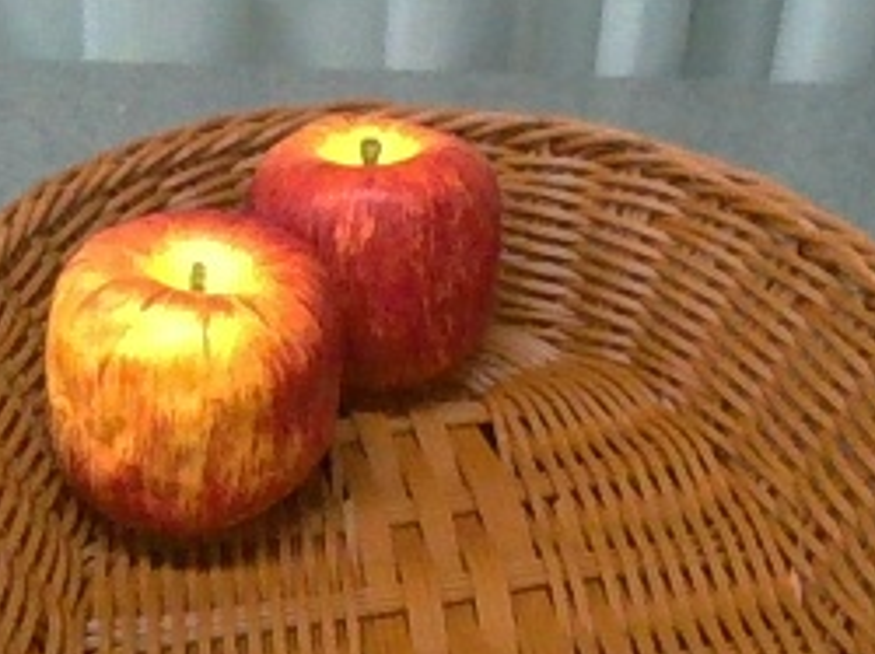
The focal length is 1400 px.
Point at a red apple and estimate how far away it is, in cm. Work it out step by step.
Pixel: (397, 201)
Opposite edges: (333, 118), (465, 357)
Apparent size = sqrt((465 - 333)^2 + (357 - 118)^2) = 273 px
Real size ≈ 7.3 cm
Depth = focal length * real size / apparent size = 1400 * 7.3 / 273 = 37.4 cm
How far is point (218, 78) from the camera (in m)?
0.64
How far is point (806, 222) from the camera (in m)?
0.36
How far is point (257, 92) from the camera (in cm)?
62.8
